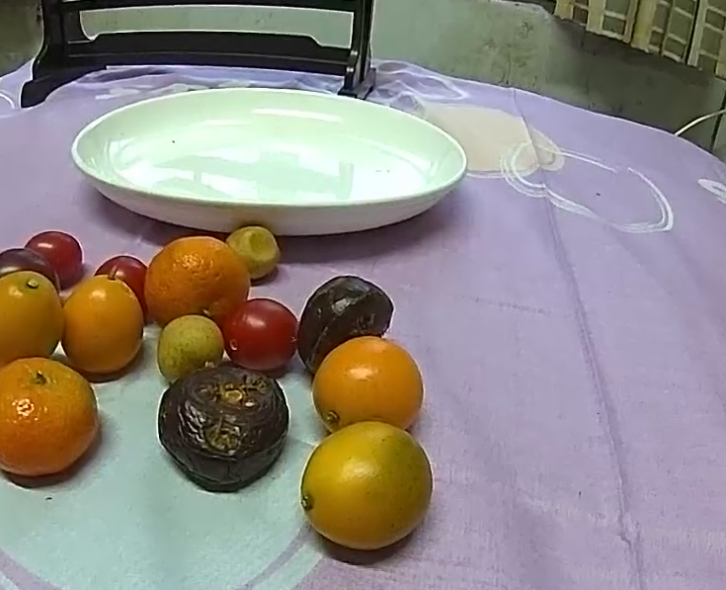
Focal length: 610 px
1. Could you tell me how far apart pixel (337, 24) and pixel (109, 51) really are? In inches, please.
about 25.8 inches
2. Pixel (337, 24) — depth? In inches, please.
about 46.0 inches
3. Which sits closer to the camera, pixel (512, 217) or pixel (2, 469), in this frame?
pixel (2, 469)
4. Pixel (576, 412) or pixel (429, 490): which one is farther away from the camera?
pixel (576, 412)
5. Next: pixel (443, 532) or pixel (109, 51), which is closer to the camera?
pixel (443, 532)
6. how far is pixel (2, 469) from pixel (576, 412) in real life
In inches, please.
about 9.0 inches
